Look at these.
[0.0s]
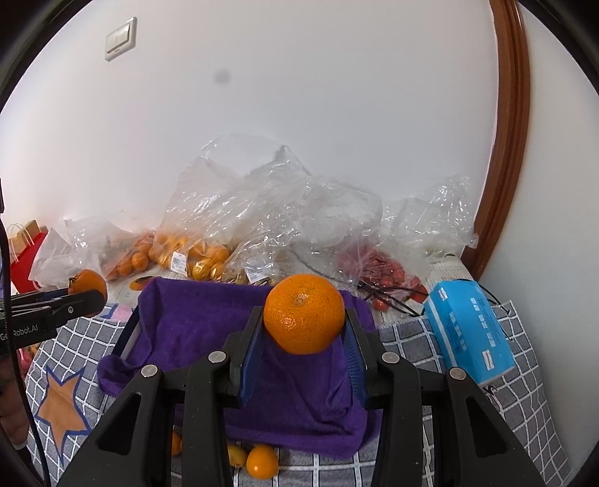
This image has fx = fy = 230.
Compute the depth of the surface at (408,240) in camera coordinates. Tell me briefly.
About 369 mm from the camera.
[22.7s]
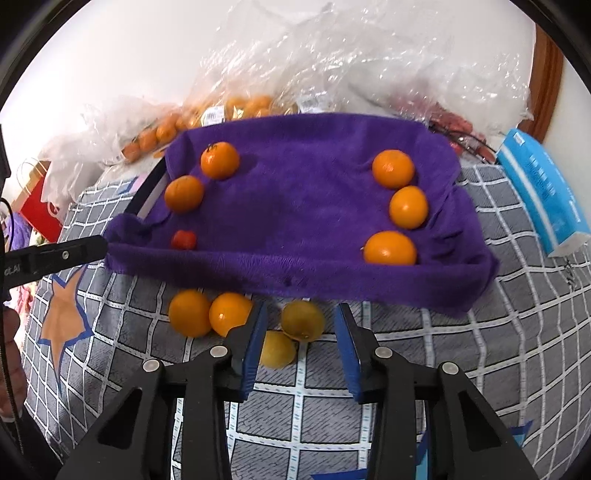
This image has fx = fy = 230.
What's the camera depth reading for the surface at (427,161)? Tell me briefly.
194 mm.
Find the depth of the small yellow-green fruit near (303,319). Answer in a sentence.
Its depth is about 130 mm.
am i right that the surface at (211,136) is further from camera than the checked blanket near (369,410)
Yep
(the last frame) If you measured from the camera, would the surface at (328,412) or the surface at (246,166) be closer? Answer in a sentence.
The surface at (328,412) is in front.
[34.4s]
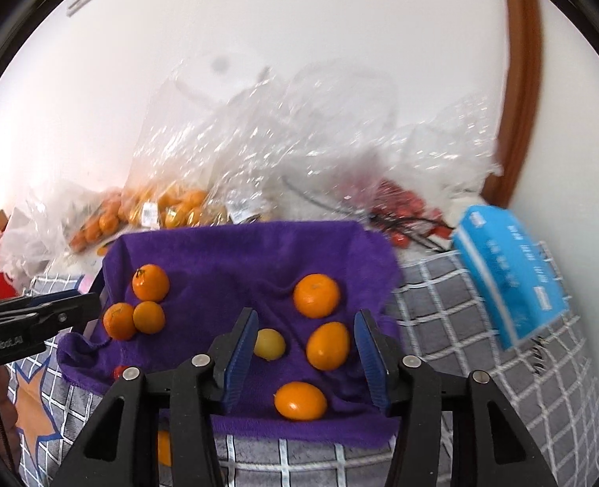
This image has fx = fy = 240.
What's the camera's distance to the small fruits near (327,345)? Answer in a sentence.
The small fruits near (327,345) sit about 171 mm away.
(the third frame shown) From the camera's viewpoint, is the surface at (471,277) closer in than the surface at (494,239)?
Nope
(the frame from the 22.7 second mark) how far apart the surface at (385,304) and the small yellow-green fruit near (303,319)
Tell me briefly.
Around 59 mm, point to point.
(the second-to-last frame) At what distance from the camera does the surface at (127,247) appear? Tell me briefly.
Approximately 157 mm.
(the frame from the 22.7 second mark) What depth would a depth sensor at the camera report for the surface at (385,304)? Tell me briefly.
Somewhere near 145 mm.
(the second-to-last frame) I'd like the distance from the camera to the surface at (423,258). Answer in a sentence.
I'd say 152 mm.
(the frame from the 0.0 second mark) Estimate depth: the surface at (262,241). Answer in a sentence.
I'd estimate 336 mm.
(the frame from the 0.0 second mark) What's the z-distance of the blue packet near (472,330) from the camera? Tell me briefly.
Depth: 216 mm.
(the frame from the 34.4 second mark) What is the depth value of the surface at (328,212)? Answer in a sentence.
The depth is 290 mm.
